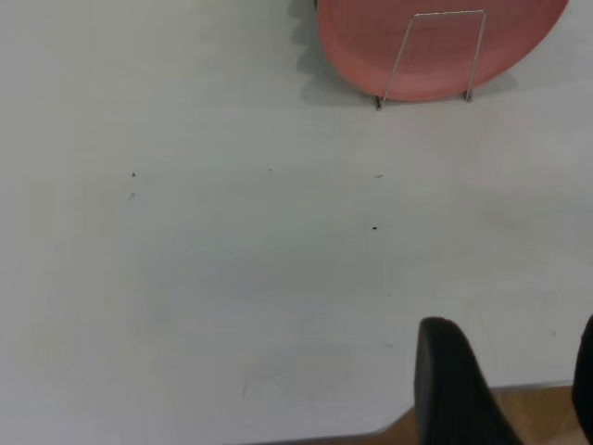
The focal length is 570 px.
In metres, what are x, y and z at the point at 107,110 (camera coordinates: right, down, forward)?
(-0.164, -0.100, 0.480)

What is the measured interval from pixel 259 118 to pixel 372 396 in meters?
0.242

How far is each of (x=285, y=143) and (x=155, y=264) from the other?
0.140m

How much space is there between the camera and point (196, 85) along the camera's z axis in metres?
0.489

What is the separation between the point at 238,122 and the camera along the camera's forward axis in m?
0.467

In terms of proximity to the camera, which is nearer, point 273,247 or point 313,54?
point 273,247

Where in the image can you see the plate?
[356, 46]

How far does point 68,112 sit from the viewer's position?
48.0cm

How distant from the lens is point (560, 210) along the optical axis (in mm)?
408

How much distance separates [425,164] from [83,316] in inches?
10.61

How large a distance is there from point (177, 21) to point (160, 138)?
0.427 feet

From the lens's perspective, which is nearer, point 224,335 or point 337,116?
point 224,335

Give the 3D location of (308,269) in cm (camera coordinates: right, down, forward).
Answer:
(0.3, 2.8, 39.4)

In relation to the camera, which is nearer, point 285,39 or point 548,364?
point 548,364

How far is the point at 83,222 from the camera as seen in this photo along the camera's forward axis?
1.399 ft

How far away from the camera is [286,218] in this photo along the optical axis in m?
0.417

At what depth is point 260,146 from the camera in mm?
453

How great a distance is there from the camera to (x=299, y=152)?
448 millimetres
